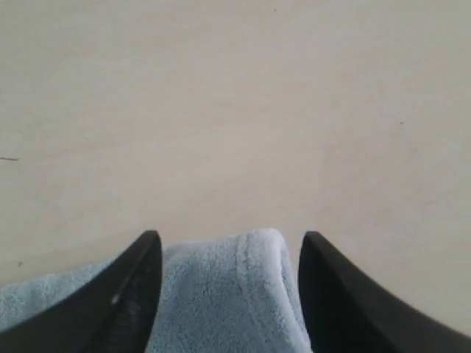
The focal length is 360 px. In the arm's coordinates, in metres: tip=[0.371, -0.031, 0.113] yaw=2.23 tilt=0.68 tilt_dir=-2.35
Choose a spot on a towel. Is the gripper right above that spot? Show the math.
Towel: at (241, 282)
Where the gripper would land: (242, 265)
Error right in the picture ≈ -0.001 m
Error up in the picture ≈ -0.008 m
Picture right, in the arm's axes = (cos(yaw), sin(yaw)) = (cos(2.23), sin(2.23)) = (-0.612, 0.790)
Picture up, in the arm's axes = (-sin(yaw), cos(yaw)) = (-0.790, -0.612)
Move = error right × picture right + error up × picture up = -0.001 × (-0.612, 0.790) + (-0.008) × (-0.790, -0.612) = (0.007, 0.004) m
Target = tip + move = (0.371, -0.031) + (0.007, 0.004) = (0.378, -0.027) m
Distance to move = √(0.007² + 0.004²) = 0.008 m
Lined up (within 0.02 m)? 0.008 < 0.02, so yes
